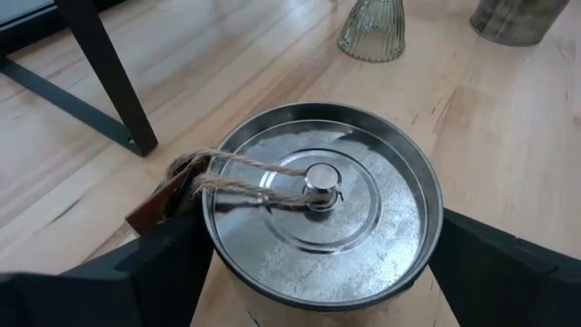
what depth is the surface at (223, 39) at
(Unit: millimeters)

I'd estimate 308 mm.

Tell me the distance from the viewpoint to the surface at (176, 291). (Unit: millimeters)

Maybe 76 mm.

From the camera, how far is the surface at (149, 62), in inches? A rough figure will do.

That's 11 in.

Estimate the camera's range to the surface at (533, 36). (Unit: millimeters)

304 mm or so.

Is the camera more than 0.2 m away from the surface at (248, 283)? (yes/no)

no

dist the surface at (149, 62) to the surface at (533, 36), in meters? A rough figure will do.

Estimated: 0.39 m.

